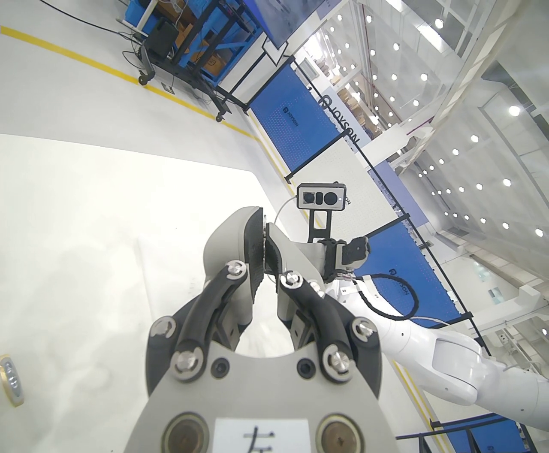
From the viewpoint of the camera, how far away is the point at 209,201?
1.694 feet

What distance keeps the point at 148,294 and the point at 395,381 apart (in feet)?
11.86

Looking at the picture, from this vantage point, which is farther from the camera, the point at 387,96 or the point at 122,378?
the point at 387,96

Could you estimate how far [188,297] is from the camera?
13.67 inches

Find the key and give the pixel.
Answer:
(265, 228)

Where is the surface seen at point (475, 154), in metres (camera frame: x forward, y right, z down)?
(4.130, 4.537, -1.558)

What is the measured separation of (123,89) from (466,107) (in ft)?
18.53

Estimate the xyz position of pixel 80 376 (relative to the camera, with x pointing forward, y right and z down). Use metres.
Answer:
(0.204, -0.202, 0.163)

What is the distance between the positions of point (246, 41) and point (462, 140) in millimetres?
5019

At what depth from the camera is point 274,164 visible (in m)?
3.35

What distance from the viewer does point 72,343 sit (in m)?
0.21

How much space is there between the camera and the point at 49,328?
202 mm

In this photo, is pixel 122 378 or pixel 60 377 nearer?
pixel 60 377

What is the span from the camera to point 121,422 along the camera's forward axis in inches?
8.24

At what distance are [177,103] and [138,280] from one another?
7.453ft

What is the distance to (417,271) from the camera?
2.66 meters

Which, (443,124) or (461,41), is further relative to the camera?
(443,124)

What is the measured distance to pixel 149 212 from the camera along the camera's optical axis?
1.209 feet
